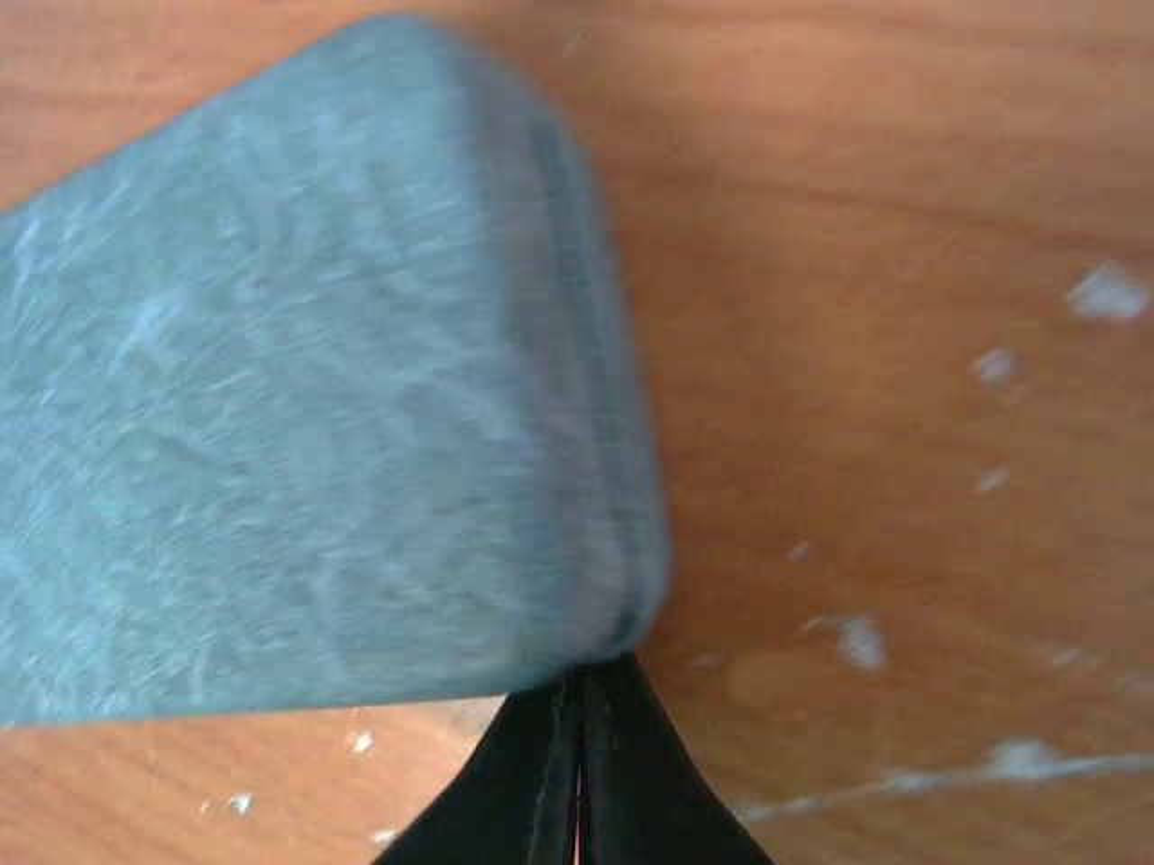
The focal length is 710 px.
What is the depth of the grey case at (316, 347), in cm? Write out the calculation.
Actual size ~ 6.8 cm
Endpoints: (298, 54), (338, 705)
Size in pixels = sqrt((338 - 298)**2 + (705 - 54)**2) = 652 px
Depth = focal length * actual size / size in pixels = 710 * 6.8 / 652 = 7.4 cm
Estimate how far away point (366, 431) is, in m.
0.069
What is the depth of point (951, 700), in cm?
8.1
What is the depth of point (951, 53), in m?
0.076
